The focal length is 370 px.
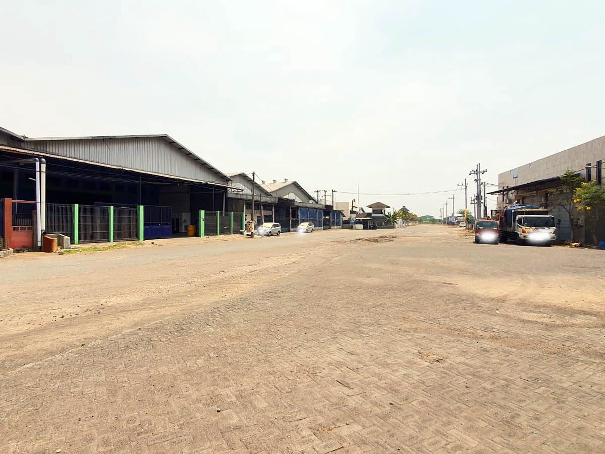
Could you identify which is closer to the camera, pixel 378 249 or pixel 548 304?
pixel 548 304

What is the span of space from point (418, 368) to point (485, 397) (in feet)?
2.39

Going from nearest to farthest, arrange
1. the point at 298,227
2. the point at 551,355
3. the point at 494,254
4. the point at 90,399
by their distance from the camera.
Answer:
the point at 90,399, the point at 551,355, the point at 494,254, the point at 298,227

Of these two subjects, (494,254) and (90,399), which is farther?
(494,254)

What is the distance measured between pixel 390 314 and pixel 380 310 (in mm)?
328

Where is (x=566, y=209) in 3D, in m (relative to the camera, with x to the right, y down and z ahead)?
(16.84, -1.13, 25.67)

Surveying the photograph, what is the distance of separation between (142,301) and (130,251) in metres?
13.4

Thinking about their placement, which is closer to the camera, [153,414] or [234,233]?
[153,414]

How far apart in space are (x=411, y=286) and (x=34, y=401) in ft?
25.2

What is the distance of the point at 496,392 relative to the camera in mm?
3527

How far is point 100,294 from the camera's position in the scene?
296 inches

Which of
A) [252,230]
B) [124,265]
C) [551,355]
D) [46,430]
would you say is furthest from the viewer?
[252,230]

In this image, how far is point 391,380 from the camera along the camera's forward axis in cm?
371

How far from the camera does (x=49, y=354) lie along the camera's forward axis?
413 centimetres

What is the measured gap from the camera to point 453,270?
12.0 metres

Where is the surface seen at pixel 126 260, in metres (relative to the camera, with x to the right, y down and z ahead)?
(-7.21, 1.37, 14.38)

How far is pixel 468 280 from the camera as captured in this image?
999 centimetres

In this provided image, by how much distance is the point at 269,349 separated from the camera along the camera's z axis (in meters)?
4.44

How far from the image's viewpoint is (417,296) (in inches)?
308

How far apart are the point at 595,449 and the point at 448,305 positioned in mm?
4355

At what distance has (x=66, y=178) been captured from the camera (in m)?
26.3

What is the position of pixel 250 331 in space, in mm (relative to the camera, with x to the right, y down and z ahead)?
(-759, 1477, 5164)

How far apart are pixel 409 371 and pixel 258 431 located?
1.88 m
